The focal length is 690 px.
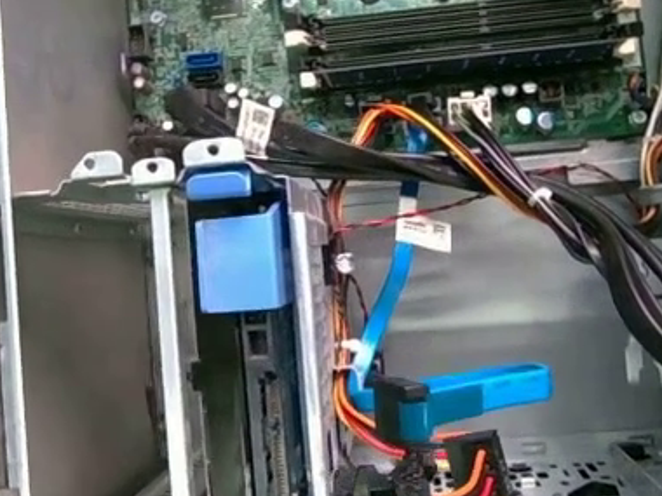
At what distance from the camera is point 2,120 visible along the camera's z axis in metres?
0.19

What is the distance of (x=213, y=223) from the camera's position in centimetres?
19.1

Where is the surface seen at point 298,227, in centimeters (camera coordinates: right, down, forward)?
(-0.9, -0.6, 20.0)

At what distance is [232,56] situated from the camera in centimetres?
33.4

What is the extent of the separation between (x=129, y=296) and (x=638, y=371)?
22.6 centimetres

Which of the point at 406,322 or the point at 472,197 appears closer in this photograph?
the point at 472,197

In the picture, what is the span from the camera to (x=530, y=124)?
0.32m

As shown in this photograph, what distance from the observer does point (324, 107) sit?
32.9 centimetres

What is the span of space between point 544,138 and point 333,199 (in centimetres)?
11.3

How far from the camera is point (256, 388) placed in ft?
0.64

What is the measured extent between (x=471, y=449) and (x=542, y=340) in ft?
0.53

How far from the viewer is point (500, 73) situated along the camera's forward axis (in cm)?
31.6

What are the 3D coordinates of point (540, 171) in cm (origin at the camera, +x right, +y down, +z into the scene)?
(9.7, -3.6, 31.8)

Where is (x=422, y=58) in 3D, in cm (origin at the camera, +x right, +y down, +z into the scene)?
(4.2, -8.7, 31.4)

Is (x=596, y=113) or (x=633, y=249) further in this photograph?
(x=596, y=113)

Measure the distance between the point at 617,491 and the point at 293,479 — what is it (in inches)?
6.16

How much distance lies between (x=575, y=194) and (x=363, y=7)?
13.8cm

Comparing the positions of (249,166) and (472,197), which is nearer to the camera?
(249,166)

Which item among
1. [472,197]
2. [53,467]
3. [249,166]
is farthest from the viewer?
[472,197]

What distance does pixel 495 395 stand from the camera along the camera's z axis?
0.21m

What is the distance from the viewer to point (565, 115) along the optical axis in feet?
1.05

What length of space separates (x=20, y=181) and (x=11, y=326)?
0.211 ft

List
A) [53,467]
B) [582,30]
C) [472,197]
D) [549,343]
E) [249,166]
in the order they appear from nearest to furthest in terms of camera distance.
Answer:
[249,166], [53,467], [472,197], [582,30], [549,343]
